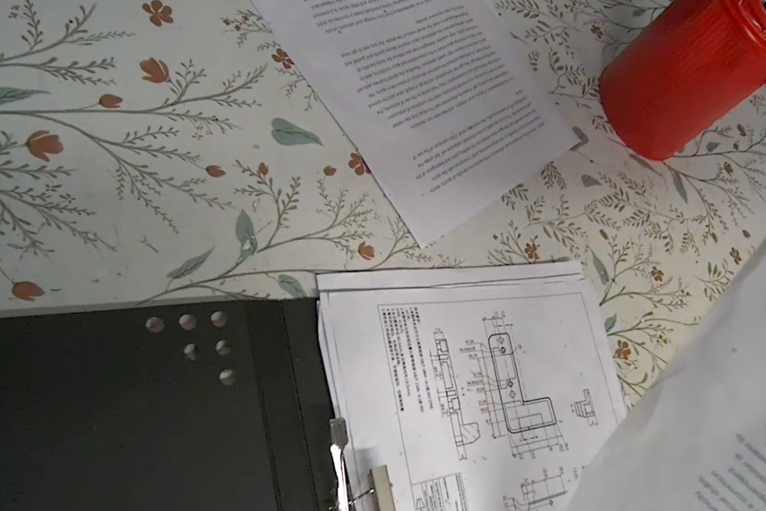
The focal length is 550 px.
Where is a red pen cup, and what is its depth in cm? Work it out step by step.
Pixel: (710, 50)
Edge pixels: (662, 13), (734, 107)
Apparent size = sqrt((734 - 662)**2 + (107 - 13)**2) = 118 px
True size ~ 9.6 cm
Distance = focal length * true size / apparent size = 550 * 9.6 / 118 = 44.7 cm
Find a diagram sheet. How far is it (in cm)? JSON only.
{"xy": [472, 375], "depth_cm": 35.8}
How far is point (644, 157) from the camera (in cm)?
53.2
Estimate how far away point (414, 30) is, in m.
0.429
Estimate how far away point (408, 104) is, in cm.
40.5
